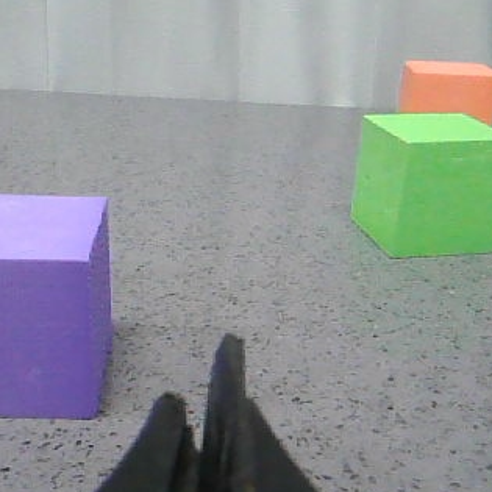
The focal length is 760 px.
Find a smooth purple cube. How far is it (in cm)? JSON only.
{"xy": [11, 305], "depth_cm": 24.4}
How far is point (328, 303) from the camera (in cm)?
35.0
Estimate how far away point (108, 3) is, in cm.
71.7
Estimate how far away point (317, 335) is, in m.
0.322
